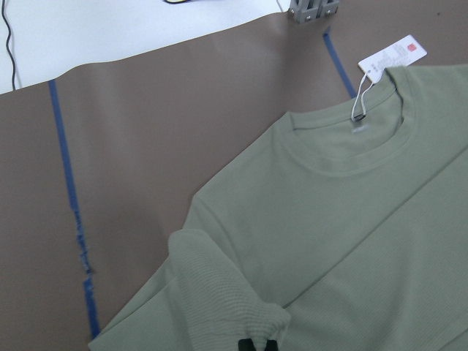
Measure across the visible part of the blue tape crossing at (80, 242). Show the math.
True size: about 34.9 cm
Opposite edges: (53, 79), (96, 335)
Size in the image = sqrt((96 - 53)^2 + (335 - 79)^2) = 260 px
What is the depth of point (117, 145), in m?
0.453
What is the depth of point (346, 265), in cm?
40.2
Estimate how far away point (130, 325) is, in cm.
38.4
